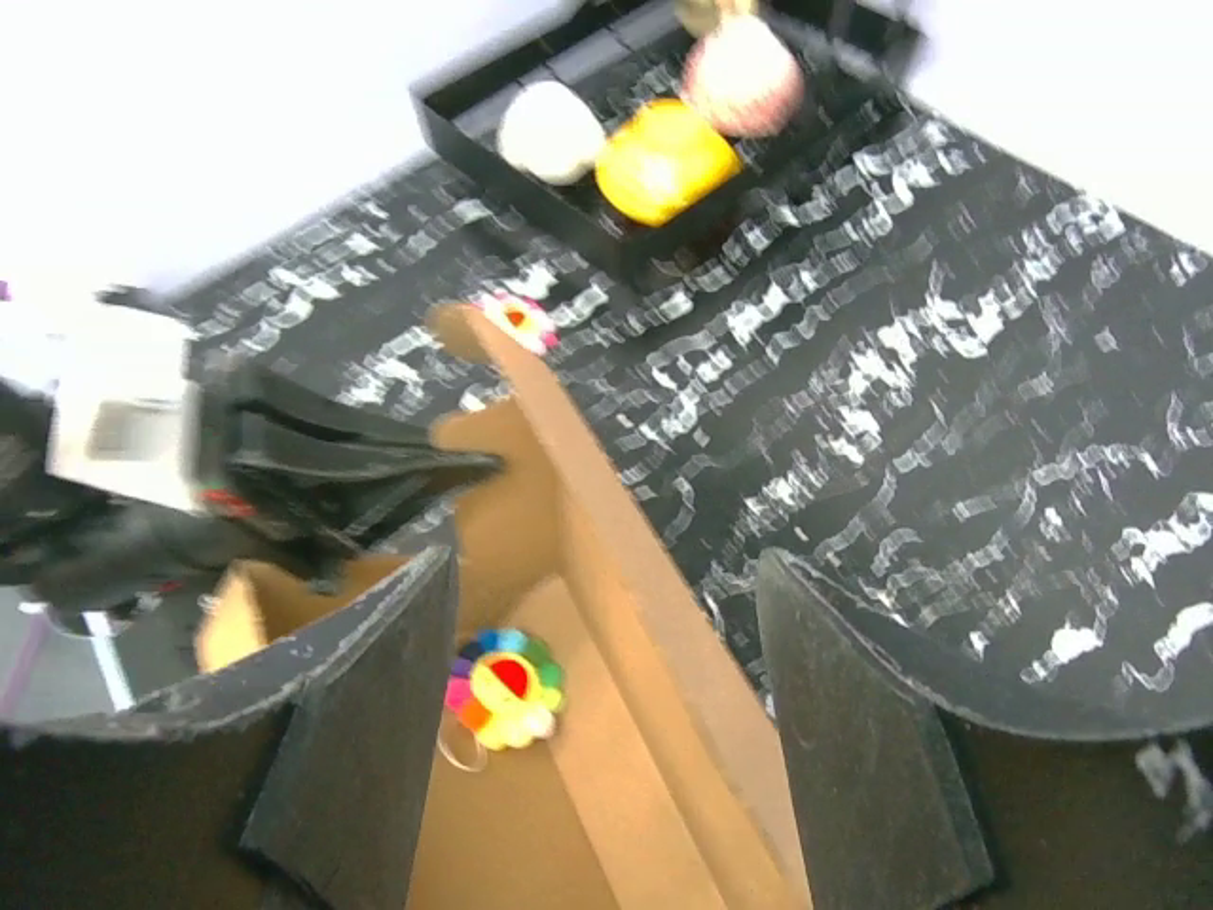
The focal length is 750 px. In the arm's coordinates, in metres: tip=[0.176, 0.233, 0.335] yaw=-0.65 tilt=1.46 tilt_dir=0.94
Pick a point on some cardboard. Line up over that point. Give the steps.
Cardboard: at (654, 806)
Going straight down, the gripper lands at: (684, 793)
Gap right in the image ~ -0.018 m
Gap up in the image ~ 0.000 m
Image right, in the arm's axes = (cos(yaw), sin(yaw)) = (cos(-0.65), sin(-0.65)) = (0.796, -0.605)
Image up, in the arm's axes = (-sin(yaw), cos(yaw)) = (0.605, 0.796)
Move = gap right * image right + gap up * image up = -0.018 * (0.796, -0.605) + 0.000 * (0.605, 0.796) = (-0.014, 0.011) m
Target = tip + move = (0.176, 0.233) + (-0.014, 0.011) = (0.162, 0.244) m
Length of the move = sqrt((-0.014)**2 + 0.011**2) = 0.018 m
Lined up before moving (within 0.02 m)? 0.018 < 0.02, so yes
